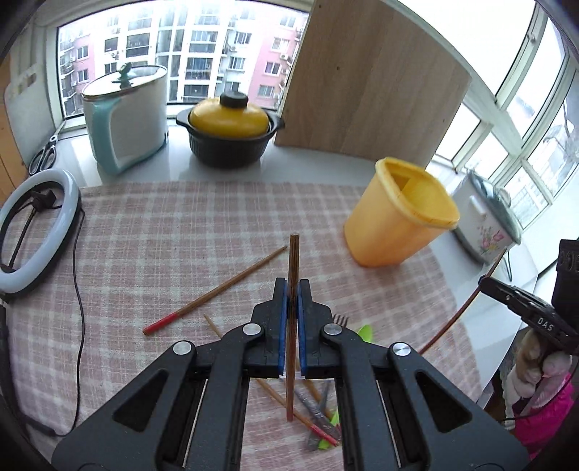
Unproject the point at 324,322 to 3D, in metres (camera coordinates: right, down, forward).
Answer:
(0.013, 0.038, 0.083)

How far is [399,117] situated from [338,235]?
39.2 centimetres

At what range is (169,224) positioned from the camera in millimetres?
281

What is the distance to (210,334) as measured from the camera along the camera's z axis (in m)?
0.217

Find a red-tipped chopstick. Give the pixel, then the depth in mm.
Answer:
(217, 292), 247 mm

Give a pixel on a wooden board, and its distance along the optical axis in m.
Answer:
(369, 79), 0.397 m

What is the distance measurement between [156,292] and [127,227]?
0.363ft

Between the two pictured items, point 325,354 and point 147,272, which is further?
point 147,272

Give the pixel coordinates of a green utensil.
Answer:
(364, 332)

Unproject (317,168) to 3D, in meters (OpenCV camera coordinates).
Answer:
(0.058, -0.130, 0.468)

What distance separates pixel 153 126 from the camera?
1.016ft

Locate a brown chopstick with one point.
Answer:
(292, 261)

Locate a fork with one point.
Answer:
(340,320)

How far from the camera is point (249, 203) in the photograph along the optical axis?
13.69 inches

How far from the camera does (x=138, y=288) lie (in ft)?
0.711

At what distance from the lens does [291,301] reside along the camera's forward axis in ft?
0.344

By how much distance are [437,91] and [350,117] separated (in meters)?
0.300

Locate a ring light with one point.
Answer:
[36,224]

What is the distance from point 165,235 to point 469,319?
596mm

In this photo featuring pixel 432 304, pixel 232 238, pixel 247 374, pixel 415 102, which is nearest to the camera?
pixel 247 374

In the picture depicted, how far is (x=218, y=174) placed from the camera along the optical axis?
1.210 feet

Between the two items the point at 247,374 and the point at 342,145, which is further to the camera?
the point at 342,145

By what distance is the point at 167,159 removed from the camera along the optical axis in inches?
14.06
